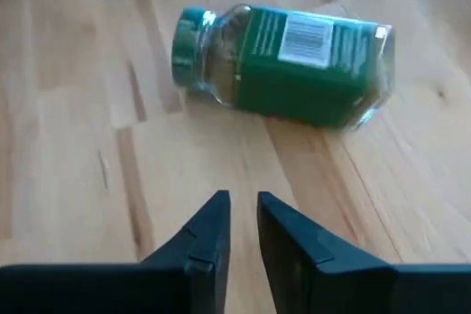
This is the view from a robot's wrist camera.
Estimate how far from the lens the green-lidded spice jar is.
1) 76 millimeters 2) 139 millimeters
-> 2) 139 millimeters
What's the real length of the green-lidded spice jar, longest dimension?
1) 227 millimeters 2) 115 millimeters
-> 2) 115 millimeters
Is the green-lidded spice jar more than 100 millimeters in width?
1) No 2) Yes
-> 1) No
